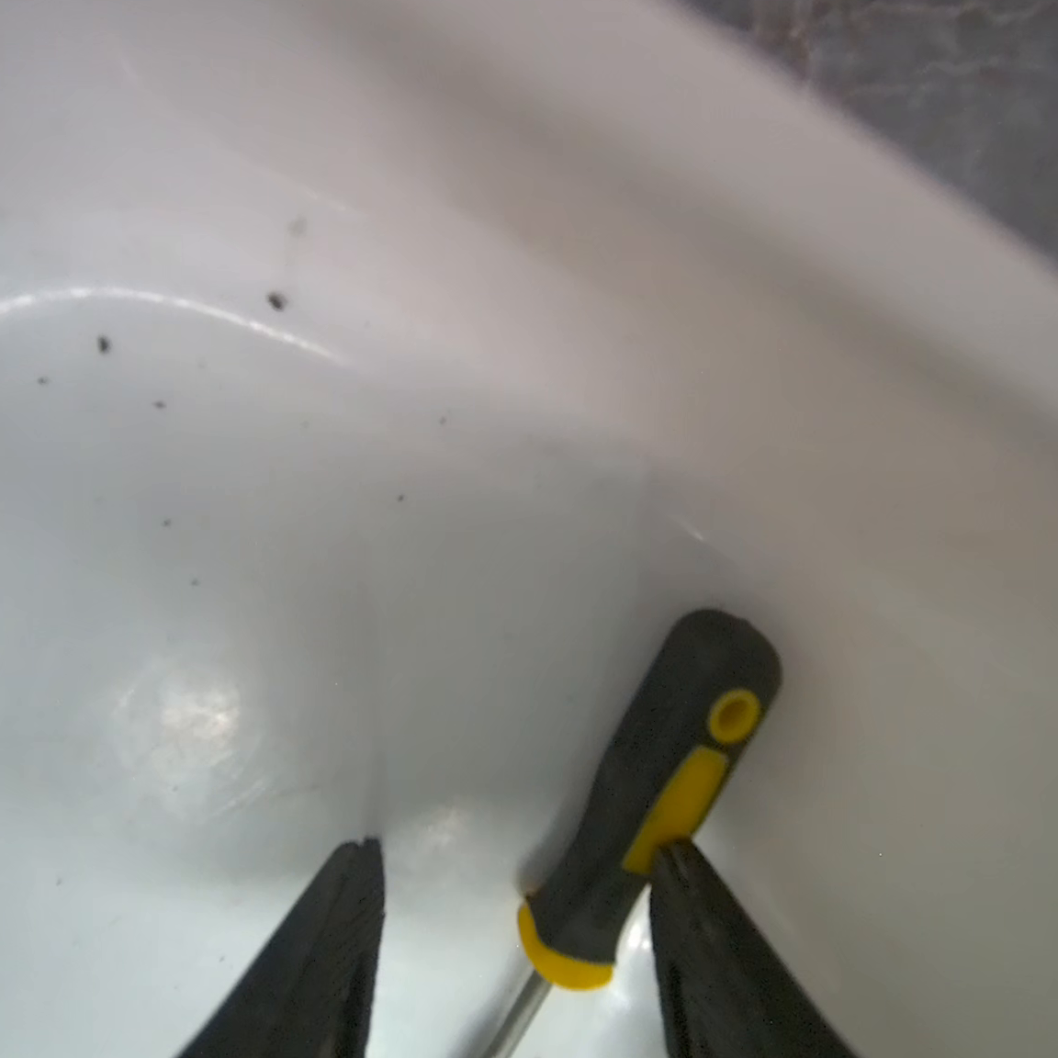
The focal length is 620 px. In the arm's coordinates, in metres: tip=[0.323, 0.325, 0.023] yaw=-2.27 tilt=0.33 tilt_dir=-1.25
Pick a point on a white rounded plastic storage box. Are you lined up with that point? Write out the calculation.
White rounded plastic storage box: at (254, 352)
Spot straight below the gripper: (511, 834)
Offset right in the image ≈ -0.034 m
Offset up in the image ≈ 0.072 m
Image right, in the arm's axes = (cos(yaw), sin(yaw)) = (cos(-2.27), sin(-2.27)) = (-0.644, -0.765)
Image up, in the arm's axes = (-sin(yaw), cos(yaw)) = (0.765, -0.644)
Move = offset right × image right + offset up × image up = -0.034 × (-0.644, -0.765) + 0.072 × (0.765, -0.644) = (0.077, -0.020) m
New position = tip + move = (0.323, 0.325) + (0.077, -0.020) = (0.400, 0.305) m
Length of the move = √(0.077² + (-0.020)²) = 0.080 m
Lined up (within 0.02 m)? 0.080 ≥ 0.02, so no
